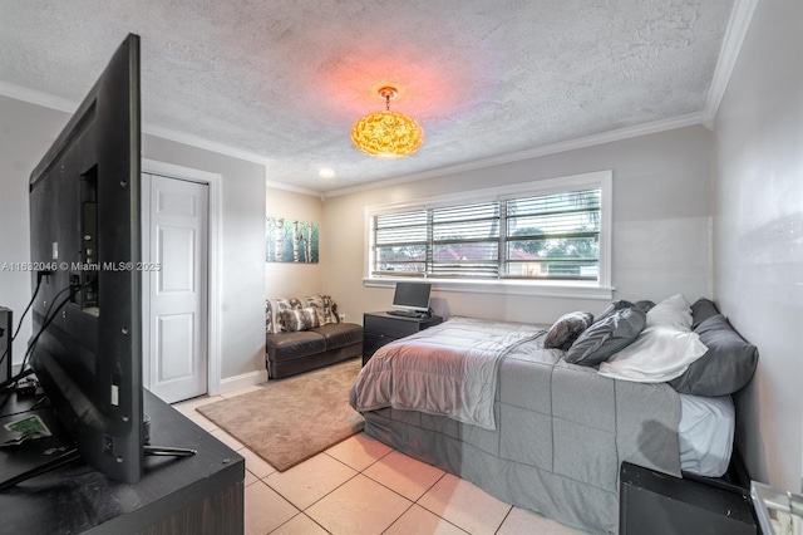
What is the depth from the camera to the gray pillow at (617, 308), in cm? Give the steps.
Edge pixels: (594, 319), (648, 309)
Physical span parallel to the image plane: about 41.9 cm
Span in the image = sqrt((648 - 594)^2 + (319 - 309)^2) = 55 px
Focal length: about 340 px
Depth = focal length * physical span / span in the image = 340 * 41.9 / 55 = 259.0 cm
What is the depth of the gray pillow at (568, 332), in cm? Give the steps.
Edge pixels: (584, 311), (548, 348)
Physical span parallel to the image plane: about 35.0 cm
Span in the image = sqrt((584 - 548)^2 + (348 - 311)^2) = 52 px
Depth = focal length * physical span / span in the image = 340 * 35.0 / 52 = 228.8 cm
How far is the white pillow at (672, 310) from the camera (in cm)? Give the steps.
Edge pixels: (646, 316), (692, 316)
Physical span parallel to the image plane: about 30.8 cm
Span in the image = 692 - 646 = 46 px
Depth = focal length * physical span / span in the image = 340 * 30.8 / 46 = 227.7 cm
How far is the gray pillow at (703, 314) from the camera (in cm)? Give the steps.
Edge pixels: (692, 326), (719, 310)
Physical span parallel to the image plane: about 21.5 cm
Span in the image = sqrt((719 - 692)^2 + (326 - 310)^2) = 31 px
Depth = focal length * physical span / span in the image = 340 * 21.5 / 31 = 235.8 cm
